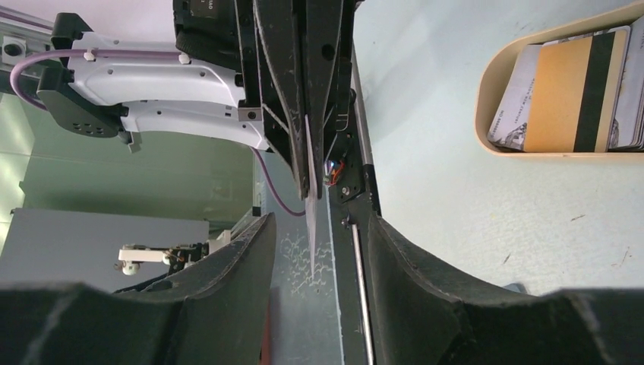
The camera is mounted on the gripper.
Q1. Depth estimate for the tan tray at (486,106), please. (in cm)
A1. 30

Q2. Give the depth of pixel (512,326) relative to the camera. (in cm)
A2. 4

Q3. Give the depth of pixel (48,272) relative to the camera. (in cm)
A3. 167

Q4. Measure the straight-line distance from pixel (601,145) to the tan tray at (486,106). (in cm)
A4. 10

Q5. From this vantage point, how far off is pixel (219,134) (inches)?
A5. 18

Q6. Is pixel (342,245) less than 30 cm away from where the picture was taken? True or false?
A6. false

